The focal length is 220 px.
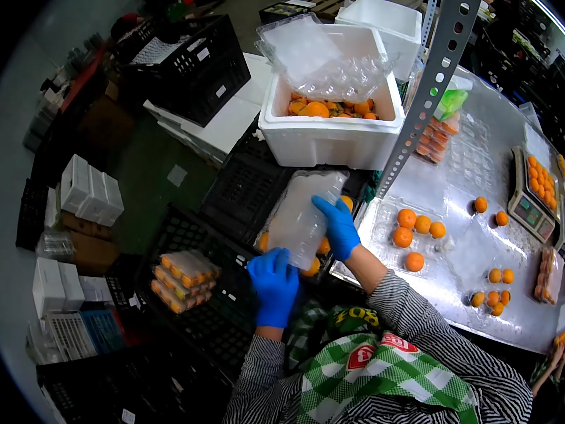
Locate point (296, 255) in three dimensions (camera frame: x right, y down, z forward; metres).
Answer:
(0.024, 0.078, 0.386)

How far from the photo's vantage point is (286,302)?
1.211ft

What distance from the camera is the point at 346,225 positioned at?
35.1 cm

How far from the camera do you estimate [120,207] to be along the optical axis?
1781 mm

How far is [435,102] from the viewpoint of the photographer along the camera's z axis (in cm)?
19.4

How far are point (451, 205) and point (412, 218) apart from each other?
7.37 inches

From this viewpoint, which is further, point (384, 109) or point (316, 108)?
point (384, 109)

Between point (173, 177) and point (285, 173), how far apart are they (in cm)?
154.3

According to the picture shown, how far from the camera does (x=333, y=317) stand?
454 millimetres

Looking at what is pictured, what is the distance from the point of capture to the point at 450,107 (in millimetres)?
365

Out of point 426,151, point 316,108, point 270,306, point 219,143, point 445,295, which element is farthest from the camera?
point 219,143

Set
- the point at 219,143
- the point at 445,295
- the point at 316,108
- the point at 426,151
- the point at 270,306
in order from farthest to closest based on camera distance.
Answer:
the point at 219,143, the point at 426,151, the point at 445,295, the point at 316,108, the point at 270,306

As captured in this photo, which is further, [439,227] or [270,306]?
[439,227]

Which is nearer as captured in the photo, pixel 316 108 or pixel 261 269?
pixel 261 269

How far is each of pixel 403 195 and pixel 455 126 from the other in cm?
26.2

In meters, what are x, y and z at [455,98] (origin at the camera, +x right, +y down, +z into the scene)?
(0.428, -0.291, 0.356)

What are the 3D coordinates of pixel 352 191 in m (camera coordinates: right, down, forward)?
(0.182, -0.053, 0.547)

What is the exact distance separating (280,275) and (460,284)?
0.57 metres

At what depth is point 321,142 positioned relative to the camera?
439 millimetres

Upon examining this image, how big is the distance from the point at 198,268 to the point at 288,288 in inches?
17.24

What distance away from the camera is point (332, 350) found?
11.05 inches

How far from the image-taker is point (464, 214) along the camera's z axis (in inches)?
20.50

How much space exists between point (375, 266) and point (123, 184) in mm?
2514
